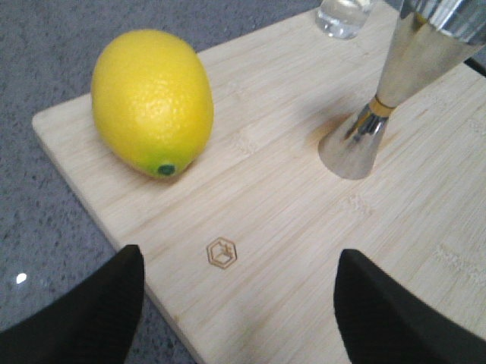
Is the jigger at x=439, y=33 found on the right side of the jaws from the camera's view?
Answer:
Yep
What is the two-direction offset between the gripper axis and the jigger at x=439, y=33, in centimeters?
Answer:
Move the gripper 8.9 cm to the right and 6.8 cm up.
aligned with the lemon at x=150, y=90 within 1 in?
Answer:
Nope
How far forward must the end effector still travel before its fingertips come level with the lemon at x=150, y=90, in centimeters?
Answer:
9.2 cm more.
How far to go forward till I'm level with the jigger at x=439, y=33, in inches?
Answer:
Close to 3.2 in.
